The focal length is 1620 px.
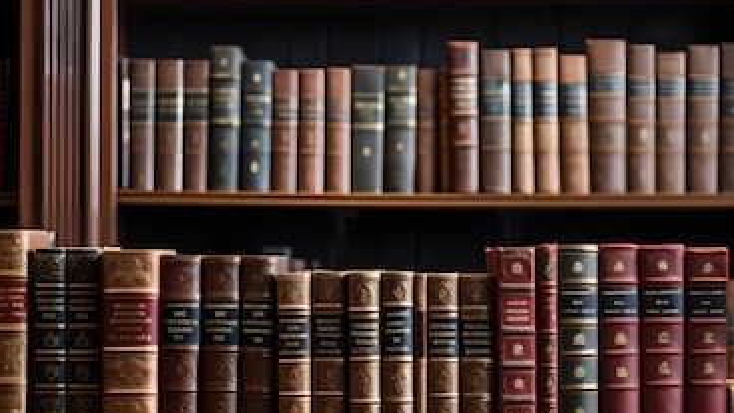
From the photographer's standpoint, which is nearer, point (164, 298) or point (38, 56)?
point (164, 298)

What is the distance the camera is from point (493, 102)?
337 centimetres

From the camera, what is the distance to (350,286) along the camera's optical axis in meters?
2.37

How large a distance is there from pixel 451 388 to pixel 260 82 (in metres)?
1.18

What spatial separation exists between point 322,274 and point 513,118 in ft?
3.61

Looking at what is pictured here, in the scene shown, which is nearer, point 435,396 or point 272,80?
point 435,396

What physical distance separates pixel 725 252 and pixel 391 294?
50 centimetres

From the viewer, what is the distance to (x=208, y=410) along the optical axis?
2.37m

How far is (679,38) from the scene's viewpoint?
3.70 m

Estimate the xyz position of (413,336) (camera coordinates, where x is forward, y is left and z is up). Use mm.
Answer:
(2376, -69, -190)

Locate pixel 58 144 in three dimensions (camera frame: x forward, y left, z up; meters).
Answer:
(3.31, 0.63, 0.13)

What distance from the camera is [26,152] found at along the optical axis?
10.9 feet

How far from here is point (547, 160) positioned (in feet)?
11.1

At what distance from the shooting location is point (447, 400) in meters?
2.38

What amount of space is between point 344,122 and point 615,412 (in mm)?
1153

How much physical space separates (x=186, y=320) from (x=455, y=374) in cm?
40

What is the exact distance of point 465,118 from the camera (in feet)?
11.0

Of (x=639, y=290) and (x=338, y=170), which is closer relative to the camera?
(x=639, y=290)

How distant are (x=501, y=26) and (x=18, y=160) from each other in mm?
1132

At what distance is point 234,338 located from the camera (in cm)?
237

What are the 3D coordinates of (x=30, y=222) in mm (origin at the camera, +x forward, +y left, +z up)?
(3319, 690, -33)
